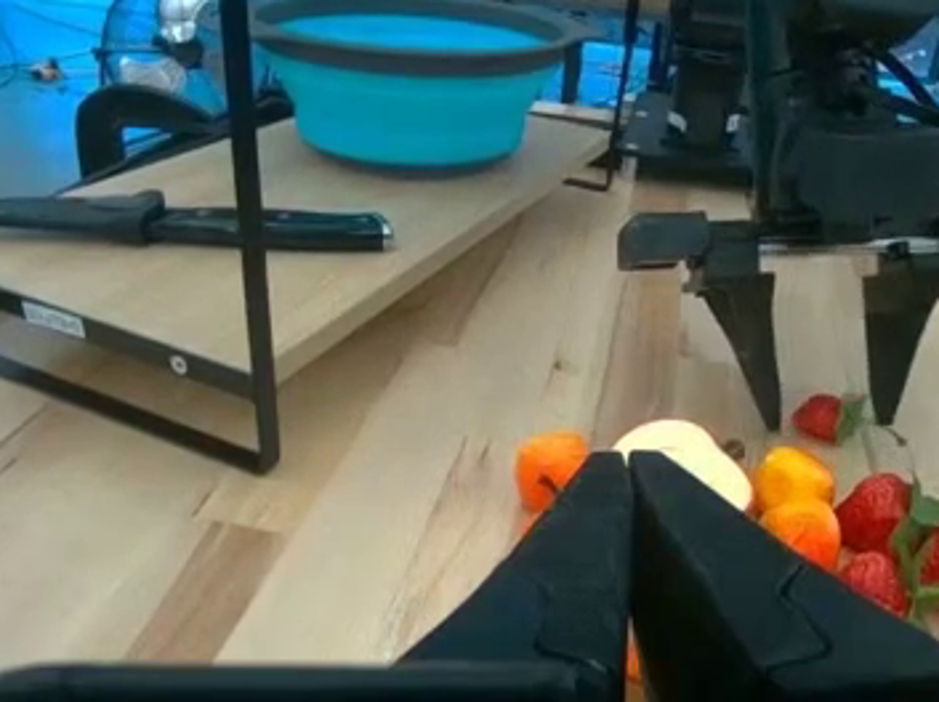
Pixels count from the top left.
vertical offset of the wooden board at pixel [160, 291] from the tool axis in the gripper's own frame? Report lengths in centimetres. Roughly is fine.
Down 5cm.
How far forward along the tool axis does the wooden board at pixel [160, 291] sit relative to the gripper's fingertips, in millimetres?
~259mm.
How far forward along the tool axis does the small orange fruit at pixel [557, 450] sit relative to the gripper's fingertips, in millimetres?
~199mm.
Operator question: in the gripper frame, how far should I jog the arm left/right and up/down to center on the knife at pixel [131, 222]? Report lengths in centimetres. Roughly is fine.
Left 21cm, then down 3cm.
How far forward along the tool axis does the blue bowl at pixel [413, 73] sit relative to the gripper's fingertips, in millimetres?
~384mm.
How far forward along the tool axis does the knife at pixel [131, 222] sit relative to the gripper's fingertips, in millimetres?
~300mm.
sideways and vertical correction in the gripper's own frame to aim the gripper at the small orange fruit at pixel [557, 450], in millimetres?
Left 12mm, then down 97mm.
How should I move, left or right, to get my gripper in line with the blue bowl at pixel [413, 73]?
Left.
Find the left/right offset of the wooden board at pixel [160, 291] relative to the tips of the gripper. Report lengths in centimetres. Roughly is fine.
Left 18cm.
